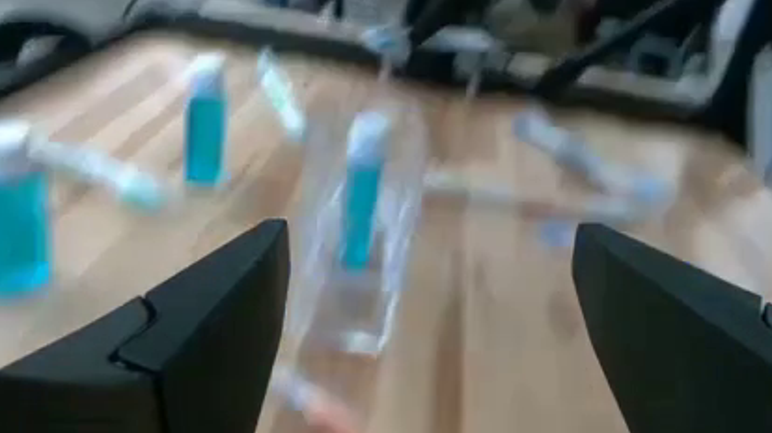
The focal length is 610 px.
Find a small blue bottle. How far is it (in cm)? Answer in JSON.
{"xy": [10, 189], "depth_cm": 30.1}
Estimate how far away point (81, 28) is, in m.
0.639
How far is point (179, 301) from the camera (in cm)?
7.3
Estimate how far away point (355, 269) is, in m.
0.388
